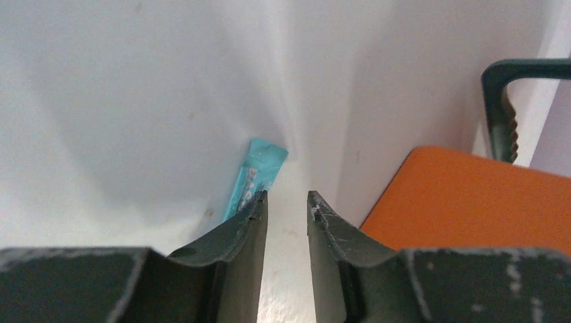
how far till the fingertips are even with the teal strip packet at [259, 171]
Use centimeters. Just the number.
0.7
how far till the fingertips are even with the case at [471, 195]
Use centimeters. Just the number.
2.1
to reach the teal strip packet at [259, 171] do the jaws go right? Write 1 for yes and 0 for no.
0
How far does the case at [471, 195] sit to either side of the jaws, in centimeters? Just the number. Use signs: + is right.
12.1
